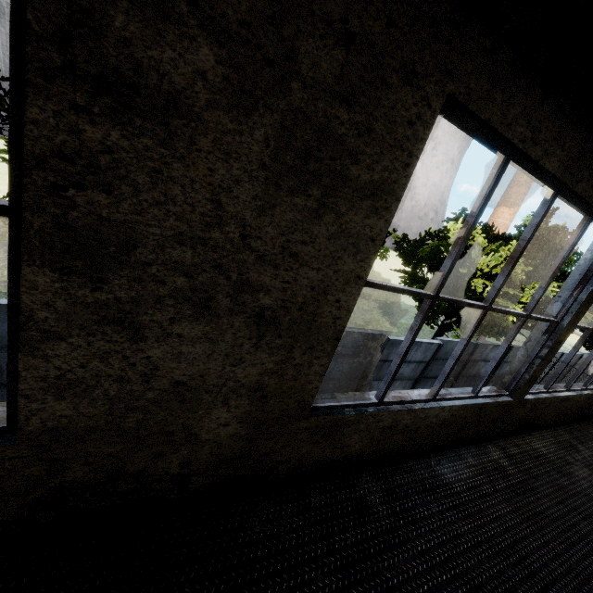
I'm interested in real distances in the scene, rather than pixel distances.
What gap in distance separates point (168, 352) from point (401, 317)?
26.7m

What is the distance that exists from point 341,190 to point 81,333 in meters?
1.67

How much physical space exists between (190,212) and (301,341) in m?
1.20

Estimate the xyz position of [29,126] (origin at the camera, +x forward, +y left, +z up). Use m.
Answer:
(1.16, 1.05, 0.67)

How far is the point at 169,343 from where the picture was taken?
5.93 feet

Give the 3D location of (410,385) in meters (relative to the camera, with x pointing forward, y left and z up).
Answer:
(12.09, -4.67, -3.65)

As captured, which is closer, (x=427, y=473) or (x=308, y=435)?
(x=308, y=435)

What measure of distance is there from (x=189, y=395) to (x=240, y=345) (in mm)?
494

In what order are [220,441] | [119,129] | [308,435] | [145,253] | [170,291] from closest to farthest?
[119,129]
[145,253]
[170,291]
[220,441]
[308,435]

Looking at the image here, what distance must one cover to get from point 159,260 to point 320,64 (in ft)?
4.22

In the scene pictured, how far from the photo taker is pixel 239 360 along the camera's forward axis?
2.08m

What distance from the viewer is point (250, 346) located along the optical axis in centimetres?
207

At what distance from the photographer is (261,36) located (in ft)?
4.37

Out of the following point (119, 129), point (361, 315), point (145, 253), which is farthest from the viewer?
point (361, 315)

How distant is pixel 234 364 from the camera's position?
2082 mm

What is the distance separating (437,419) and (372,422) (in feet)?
3.91

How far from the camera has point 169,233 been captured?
5.04ft

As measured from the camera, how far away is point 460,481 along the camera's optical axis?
389cm

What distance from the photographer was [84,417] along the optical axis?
70.8 inches

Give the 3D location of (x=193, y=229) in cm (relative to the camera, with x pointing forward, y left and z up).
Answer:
(158, 55, 36)

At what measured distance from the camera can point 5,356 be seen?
5652 mm

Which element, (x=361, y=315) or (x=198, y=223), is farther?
(x=361, y=315)
